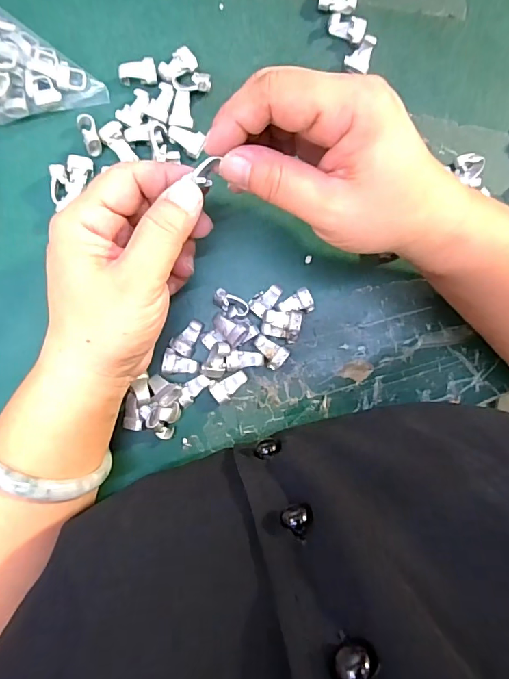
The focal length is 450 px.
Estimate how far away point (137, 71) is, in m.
0.272
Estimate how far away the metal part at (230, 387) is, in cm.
27.6
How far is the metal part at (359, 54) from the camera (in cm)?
27.9
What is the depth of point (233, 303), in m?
0.265
